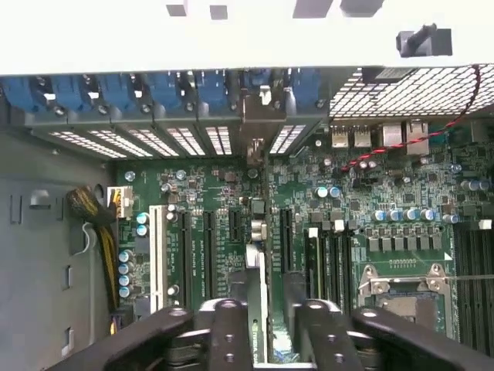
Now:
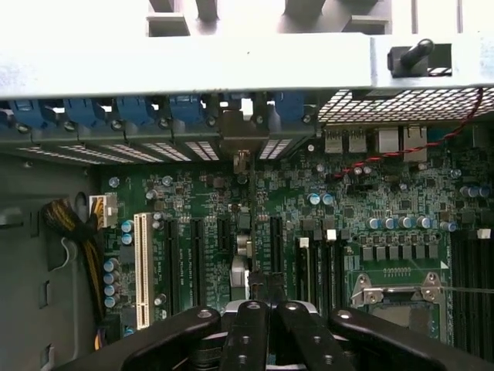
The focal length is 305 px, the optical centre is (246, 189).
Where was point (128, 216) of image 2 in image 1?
[143, 208]
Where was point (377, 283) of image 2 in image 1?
[383, 274]
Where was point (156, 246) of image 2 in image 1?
[169, 238]
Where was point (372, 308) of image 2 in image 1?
[379, 298]
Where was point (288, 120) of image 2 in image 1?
[303, 104]
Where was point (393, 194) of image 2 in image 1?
[397, 188]
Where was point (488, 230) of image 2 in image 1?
[489, 221]
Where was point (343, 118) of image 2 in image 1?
[350, 112]
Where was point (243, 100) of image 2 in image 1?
[262, 87]
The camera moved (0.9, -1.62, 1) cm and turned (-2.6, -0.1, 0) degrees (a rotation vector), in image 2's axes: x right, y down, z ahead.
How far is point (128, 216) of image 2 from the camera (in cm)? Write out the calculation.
Match in image 1: (143, 208)
Lens distortion: small
With the camera's turn undone = (143, 208) rotated by (2.6, 0.1, 0) degrees = (144, 194)
Shift in y = 194 - 216 = -22 px
Pixels from centre = 194 - 189 = 5 px
Depth = (focal length × move down - pixels from centre × move ahead) / shift = (305 × (-1.62) - 5 × 1) / (-22) = (-494.1 - 5) / (-22) = -499.1 / (-22) = 22.7 cm
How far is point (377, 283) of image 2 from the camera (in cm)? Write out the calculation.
Match in image 1: (383, 274)
Lens distortion: small
With the camera's turn undone = (383, 274) rotated by (2.6, 0.1, 0) degrees = (382, 259)
Shift in y = 259 - 283 = -24 px
Pixels from centre = 259 - 189 = 70 px
Depth = (focal length × move down - pixels from centre × move ahead) / shift = (305 × (-1.62) - 70 × 1) / (-24) = (-494.1 - 70) / (-24) = -564.1 / (-24) = 23.5 cm
